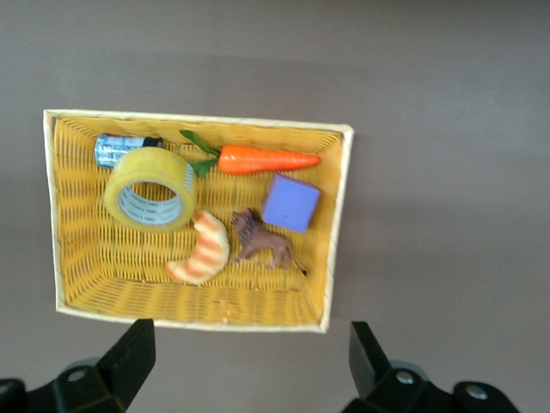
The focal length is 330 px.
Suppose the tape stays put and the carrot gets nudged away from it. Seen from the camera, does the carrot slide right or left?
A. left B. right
B.
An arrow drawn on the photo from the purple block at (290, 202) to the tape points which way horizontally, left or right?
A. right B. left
B.
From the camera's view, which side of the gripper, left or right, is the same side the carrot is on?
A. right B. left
B.
